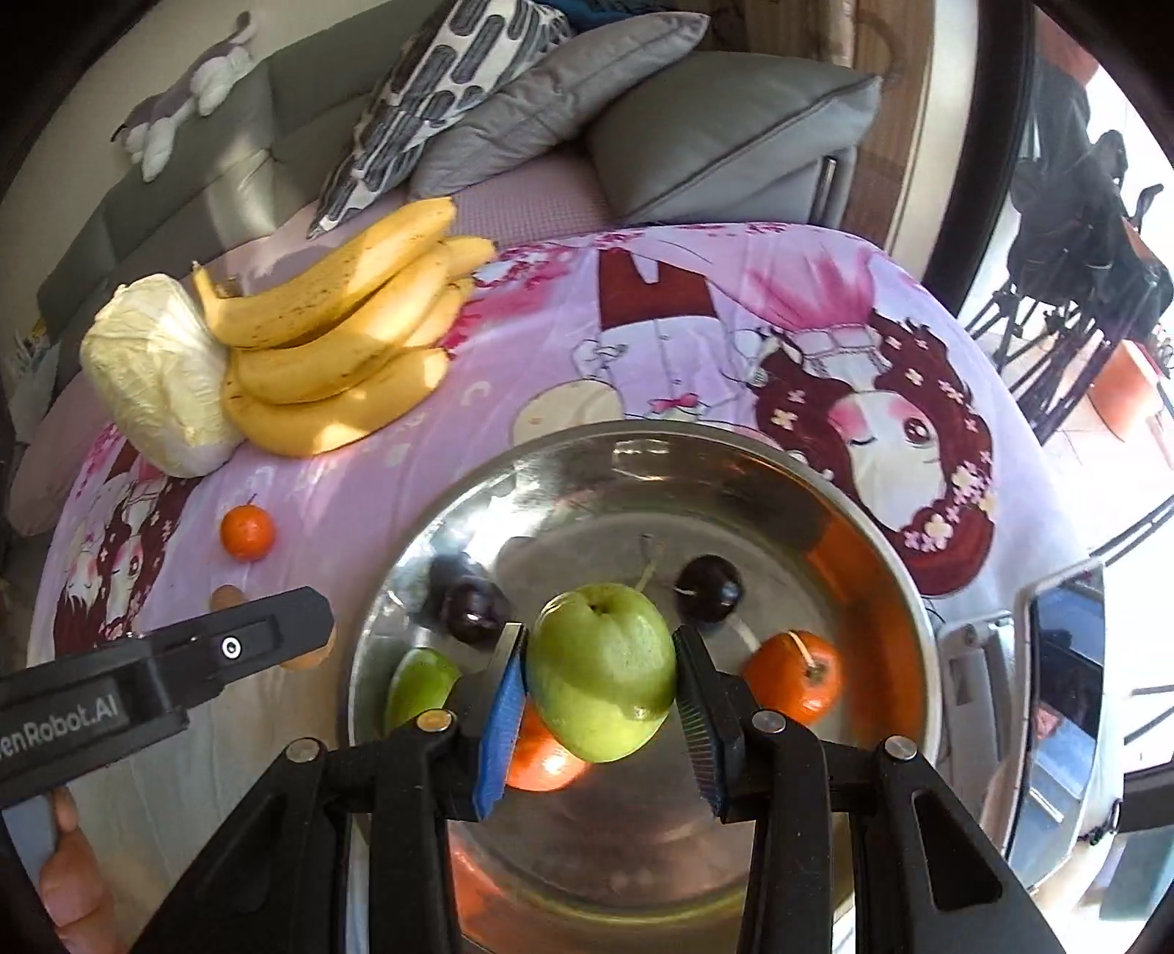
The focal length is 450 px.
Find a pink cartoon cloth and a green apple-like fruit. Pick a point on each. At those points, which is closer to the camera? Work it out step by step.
Pink cartoon cloth: at (792, 336), depth ≈ 25.6 cm
Green apple-like fruit: at (601, 660), depth ≈ 9.8 cm
Depths: 9.8 < 25.6
Closer: green apple-like fruit
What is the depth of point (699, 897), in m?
0.128
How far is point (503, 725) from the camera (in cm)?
8.6
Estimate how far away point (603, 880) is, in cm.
13.7
